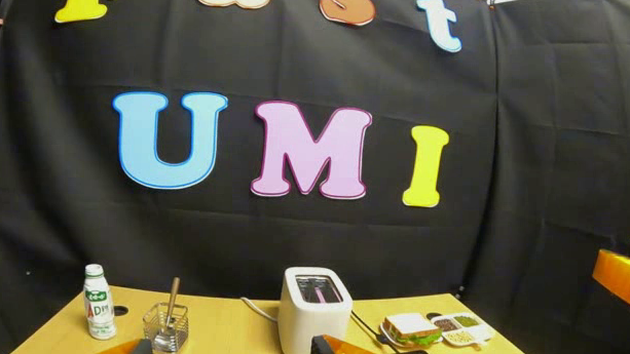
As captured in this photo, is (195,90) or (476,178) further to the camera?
(476,178)

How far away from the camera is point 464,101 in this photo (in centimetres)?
112.0

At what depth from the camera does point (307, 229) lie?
3.353 ft

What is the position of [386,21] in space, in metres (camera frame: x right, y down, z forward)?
(0.280, -0.607, 1.021)

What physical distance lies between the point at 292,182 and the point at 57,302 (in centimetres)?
92.5

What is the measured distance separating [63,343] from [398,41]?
1.366 m

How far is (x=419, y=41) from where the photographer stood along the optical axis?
1.056 metres

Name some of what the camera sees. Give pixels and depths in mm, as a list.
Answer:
- small bottle [99,300]: 534 mm
- divided dish [464,327]: 701 mm
- white toaster [315,308]: 596 mm
- sandwich [408,327]: 667 mm
- utensil [168,323]: 558 mm

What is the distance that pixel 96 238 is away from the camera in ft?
2.758

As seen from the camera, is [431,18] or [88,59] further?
[431,18]

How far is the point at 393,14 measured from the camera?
1.025 meters

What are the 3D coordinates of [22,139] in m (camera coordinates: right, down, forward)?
(-0.882, -0.153, 0.724)

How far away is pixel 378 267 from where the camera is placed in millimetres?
1101

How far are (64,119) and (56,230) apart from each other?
1.331ft

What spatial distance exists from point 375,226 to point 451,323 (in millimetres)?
455

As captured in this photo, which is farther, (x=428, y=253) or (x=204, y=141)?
(x=428, y=253)

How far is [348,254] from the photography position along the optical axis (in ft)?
3.503

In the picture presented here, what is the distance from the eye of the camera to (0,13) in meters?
0.600
